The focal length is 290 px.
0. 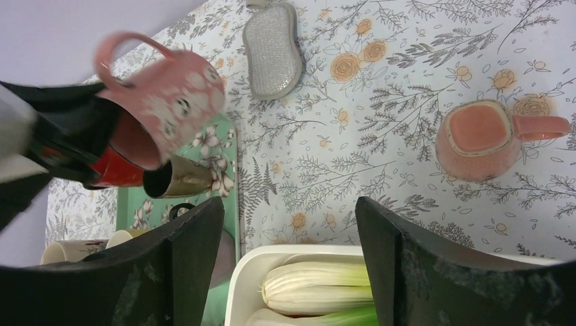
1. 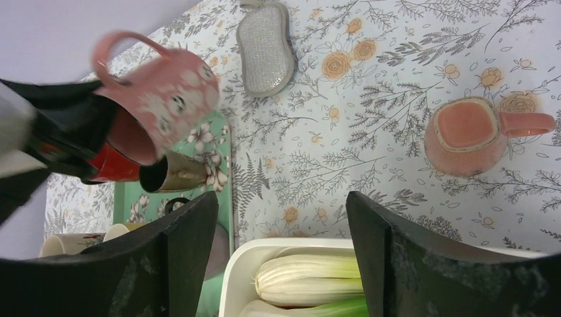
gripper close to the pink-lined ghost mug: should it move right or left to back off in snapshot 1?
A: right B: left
A
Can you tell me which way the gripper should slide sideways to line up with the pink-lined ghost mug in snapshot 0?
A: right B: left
B
